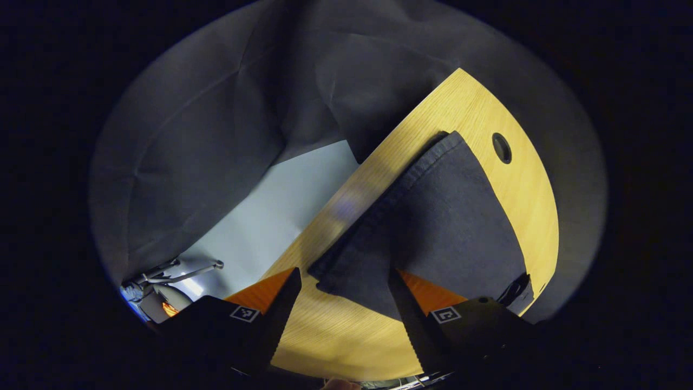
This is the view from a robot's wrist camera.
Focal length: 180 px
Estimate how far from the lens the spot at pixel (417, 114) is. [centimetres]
about 16.3 cm
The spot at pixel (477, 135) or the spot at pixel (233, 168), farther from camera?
the spot at pixel (233, 168)
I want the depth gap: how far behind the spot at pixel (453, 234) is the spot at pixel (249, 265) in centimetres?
about 71.3 cm
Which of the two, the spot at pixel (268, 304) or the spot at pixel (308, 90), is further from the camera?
the spot at pixel (308, 90)
